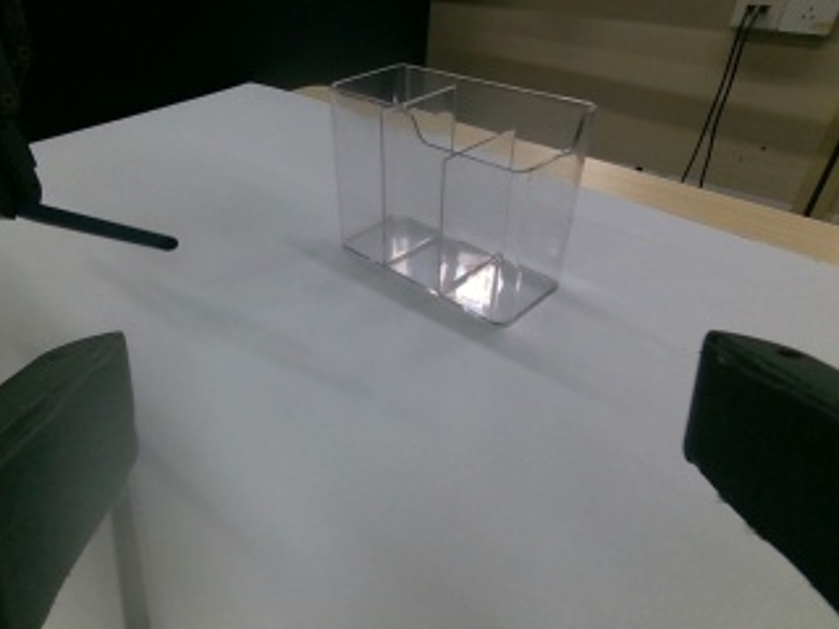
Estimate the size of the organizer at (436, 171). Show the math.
Real size ≈ 13.2 cm
Opposite edges: (335, 170), (569, 218)
Apparent size = sqrt((569 - 335)^2 + (218 - 170)^2) = 239 px
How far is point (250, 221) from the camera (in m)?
0.399
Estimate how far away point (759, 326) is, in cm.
28.5
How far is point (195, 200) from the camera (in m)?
0.432
